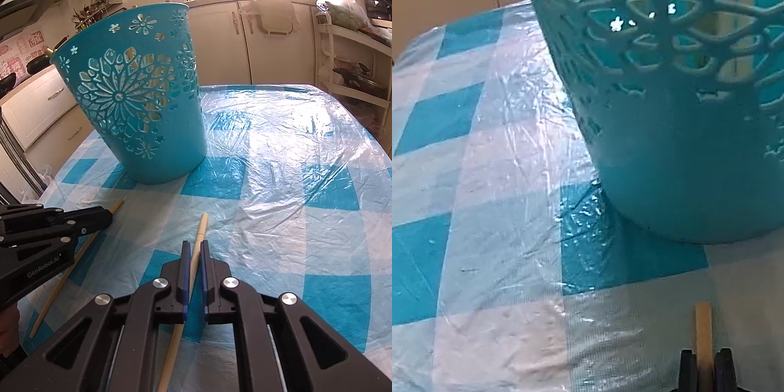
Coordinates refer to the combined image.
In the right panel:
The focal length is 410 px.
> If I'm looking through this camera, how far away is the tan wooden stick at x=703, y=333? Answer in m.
roughly 0.12 m
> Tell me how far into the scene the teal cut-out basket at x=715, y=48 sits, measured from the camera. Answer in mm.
roughly 82 mm
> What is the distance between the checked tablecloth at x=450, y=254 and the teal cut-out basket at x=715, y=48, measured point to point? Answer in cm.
roughly 14 cm
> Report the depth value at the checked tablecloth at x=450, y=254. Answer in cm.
roughly 18 cm
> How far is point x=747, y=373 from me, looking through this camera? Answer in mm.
roughly 112 mm
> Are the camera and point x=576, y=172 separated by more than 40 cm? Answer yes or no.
no
